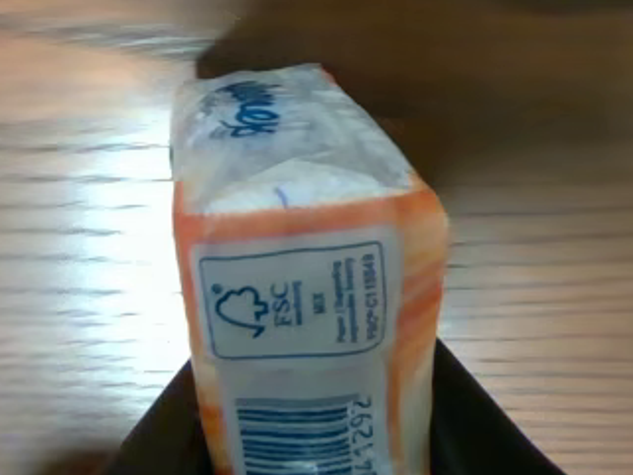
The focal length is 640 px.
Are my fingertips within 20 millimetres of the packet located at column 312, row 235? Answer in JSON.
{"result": false}

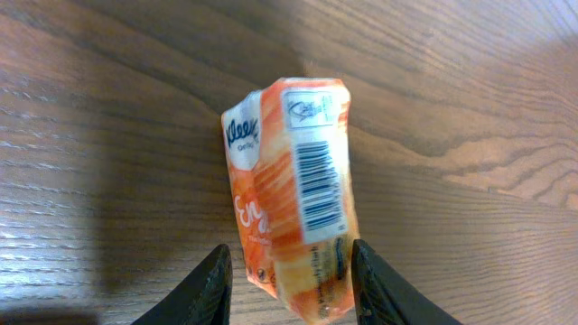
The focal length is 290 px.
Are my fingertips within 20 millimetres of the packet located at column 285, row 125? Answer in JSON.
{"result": false}

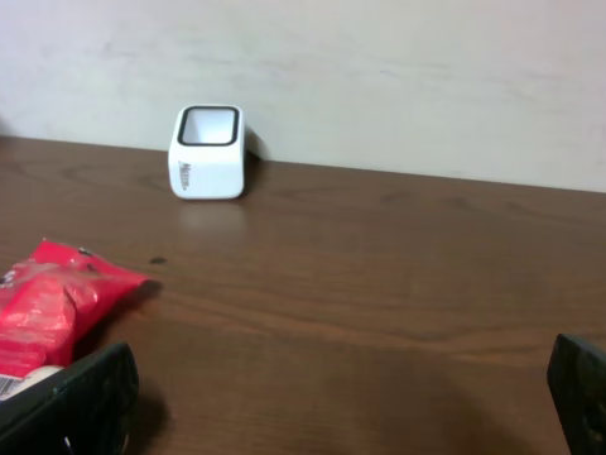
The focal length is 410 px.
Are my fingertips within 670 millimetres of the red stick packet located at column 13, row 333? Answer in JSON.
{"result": true}

